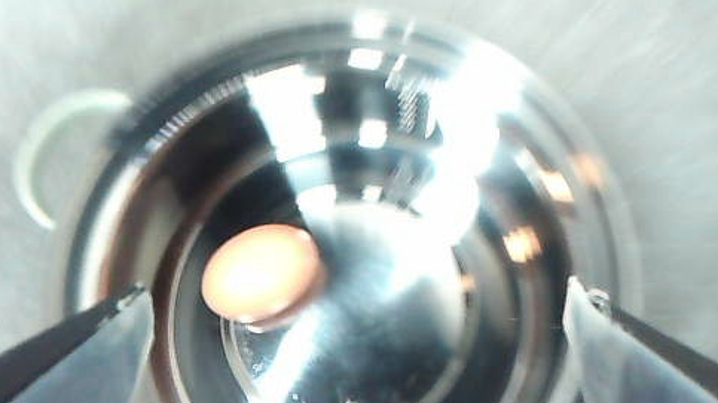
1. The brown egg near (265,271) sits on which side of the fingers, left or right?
Left.
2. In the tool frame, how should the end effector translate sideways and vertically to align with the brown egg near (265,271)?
0.050m to the left, 0.085m down.
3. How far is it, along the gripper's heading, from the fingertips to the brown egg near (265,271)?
0.163m.
